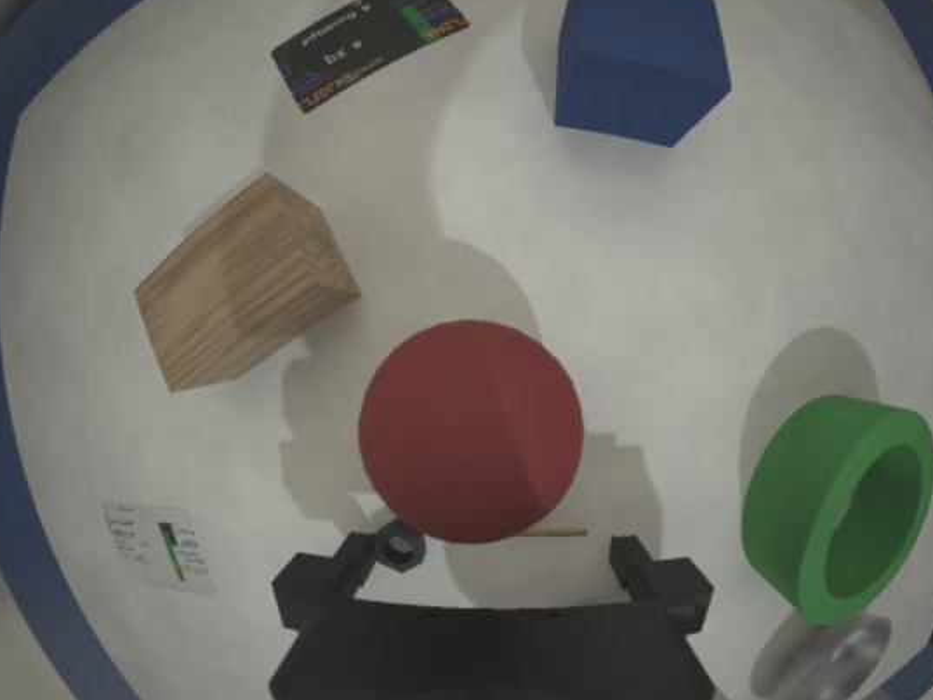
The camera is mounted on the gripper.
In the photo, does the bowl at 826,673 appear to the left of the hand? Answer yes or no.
no

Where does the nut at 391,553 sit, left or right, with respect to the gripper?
Should be left.

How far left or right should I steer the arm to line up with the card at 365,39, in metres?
0.059 metres left.

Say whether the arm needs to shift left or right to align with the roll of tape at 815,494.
It's right for the roll of tape at 815,494.

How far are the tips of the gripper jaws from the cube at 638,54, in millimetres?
approx 188 millimetres

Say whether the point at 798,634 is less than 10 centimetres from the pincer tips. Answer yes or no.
no

